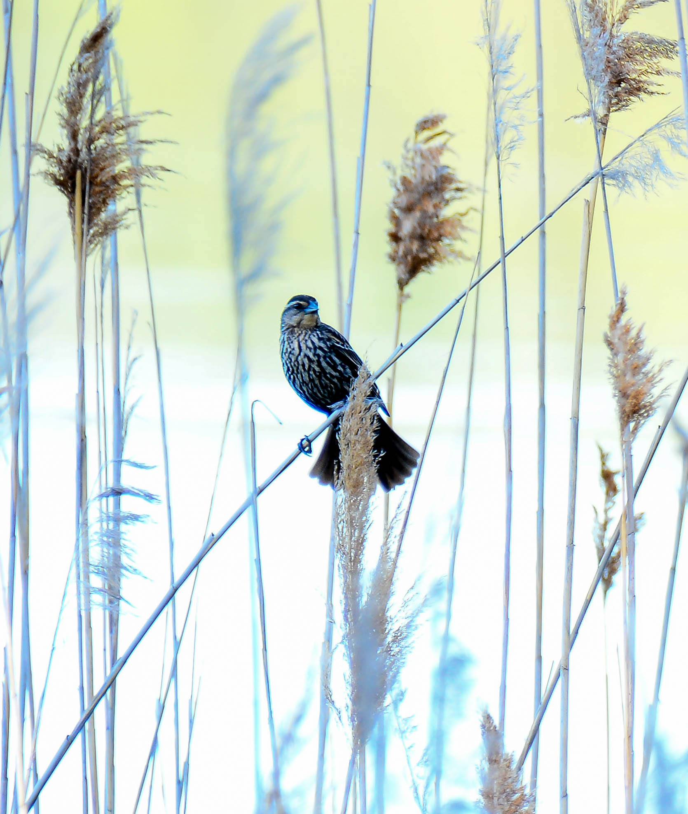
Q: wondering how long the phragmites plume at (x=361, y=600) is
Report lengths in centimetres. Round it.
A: about 25 cm
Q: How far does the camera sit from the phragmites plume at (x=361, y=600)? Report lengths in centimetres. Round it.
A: about 80 cm
